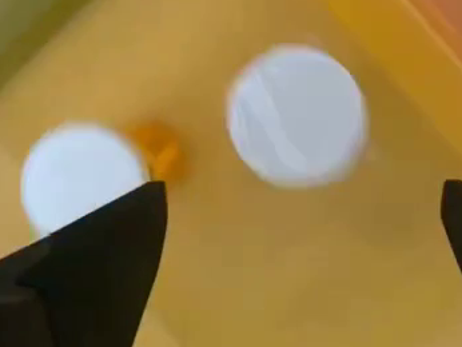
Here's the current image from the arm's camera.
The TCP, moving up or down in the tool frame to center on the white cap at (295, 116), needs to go 1.0 centimeters up.
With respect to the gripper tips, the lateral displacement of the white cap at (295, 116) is 0.1 centimeters to the left.
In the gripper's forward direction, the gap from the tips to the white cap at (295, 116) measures 3.7 centimeters.
